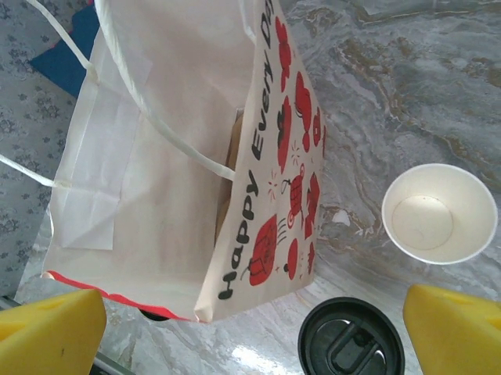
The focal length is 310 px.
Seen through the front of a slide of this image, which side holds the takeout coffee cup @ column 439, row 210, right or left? right
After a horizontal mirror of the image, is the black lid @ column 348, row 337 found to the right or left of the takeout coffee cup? right
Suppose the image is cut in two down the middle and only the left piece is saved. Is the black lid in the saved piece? no
